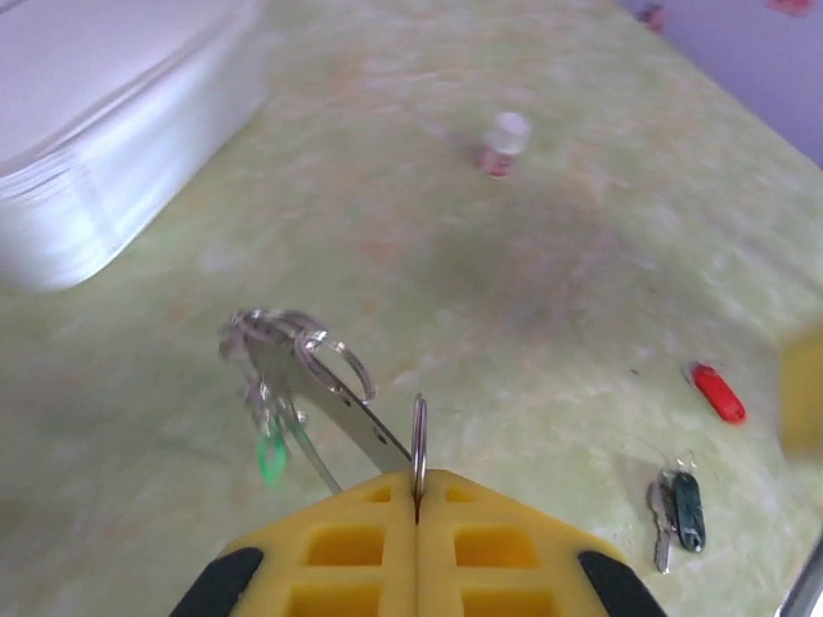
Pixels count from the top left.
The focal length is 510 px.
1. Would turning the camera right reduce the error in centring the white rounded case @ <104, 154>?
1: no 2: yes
1
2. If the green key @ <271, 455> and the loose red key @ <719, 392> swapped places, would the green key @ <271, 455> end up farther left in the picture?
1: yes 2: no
2
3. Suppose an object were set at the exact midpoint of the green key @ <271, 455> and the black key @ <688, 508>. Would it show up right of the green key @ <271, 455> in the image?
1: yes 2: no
1
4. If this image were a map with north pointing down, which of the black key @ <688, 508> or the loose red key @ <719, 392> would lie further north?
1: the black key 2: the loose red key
1
